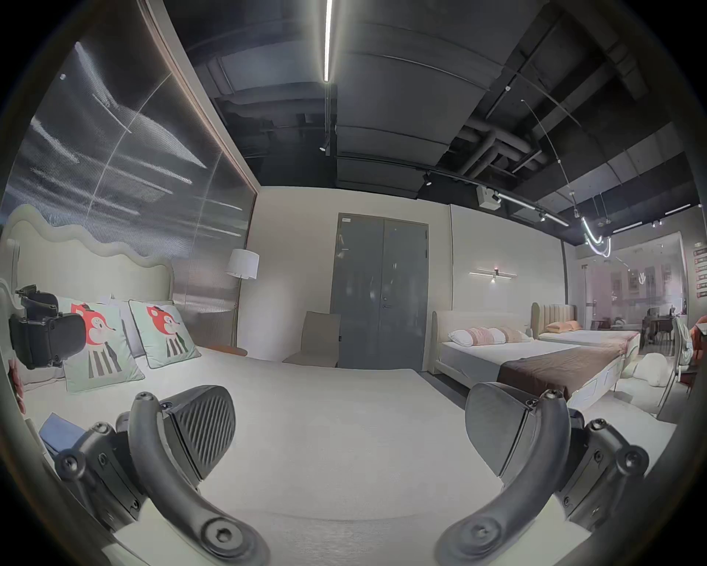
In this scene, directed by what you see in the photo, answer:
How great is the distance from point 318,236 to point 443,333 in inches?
91.42

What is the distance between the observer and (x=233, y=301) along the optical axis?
2.621 meters

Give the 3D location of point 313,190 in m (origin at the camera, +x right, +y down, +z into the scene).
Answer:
(-0.641, -1.517, 3.129)

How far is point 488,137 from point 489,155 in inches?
16.74

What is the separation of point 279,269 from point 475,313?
3087 mm

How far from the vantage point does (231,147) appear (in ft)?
6.316

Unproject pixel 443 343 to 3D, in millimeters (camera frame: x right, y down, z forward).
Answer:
(1259, 833, 2704)

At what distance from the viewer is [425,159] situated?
7.451 feet

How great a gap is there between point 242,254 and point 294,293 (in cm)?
101.4

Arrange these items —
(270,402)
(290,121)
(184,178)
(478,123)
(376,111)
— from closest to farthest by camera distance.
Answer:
(270,402) < (184,178) < (376,111) < (478,123) < (290,121)

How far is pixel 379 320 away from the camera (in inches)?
118.09

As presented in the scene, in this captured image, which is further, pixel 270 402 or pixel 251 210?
pixel 251 210

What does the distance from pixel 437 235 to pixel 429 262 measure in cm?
49.6

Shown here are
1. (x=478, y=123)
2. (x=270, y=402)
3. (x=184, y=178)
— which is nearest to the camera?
(x=270, y=402)

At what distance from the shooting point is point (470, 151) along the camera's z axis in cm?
270.4

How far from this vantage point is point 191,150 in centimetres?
130.8

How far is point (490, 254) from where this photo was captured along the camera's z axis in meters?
3.228

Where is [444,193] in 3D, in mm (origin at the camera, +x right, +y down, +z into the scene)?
(1648, -1643, 3344)

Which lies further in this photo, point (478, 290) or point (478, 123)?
point (478, 290)

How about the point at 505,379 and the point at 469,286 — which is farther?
the point at 469,286

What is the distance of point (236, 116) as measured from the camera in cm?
235.0

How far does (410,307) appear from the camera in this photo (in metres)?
3.052

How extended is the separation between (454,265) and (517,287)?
4.982 feet
